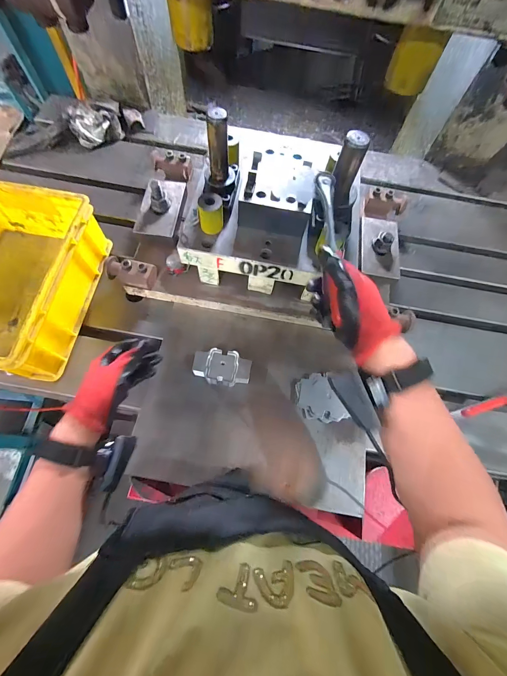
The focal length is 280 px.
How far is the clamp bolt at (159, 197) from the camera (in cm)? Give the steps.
Edge pixels: (158, 180), (159, 215)
Actual span ≈ 7.1 cm
Span in pixels = √((159 − 158)² + (215 − 180)²) = 35 px
Distance = focal length × actual span / span in pixels = 280 × 7.1 / 35 = 56.8 cm
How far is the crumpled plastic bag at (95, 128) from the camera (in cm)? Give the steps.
Edge pixels: (68, 125), (122, 125)
Actual span ≈ 14.5 cm
Span in pixels = 122 − 68 = 54 px
Distance = focal length × actual span / span in pixels = 280 × 14.5 / 54 = 75.2 cm
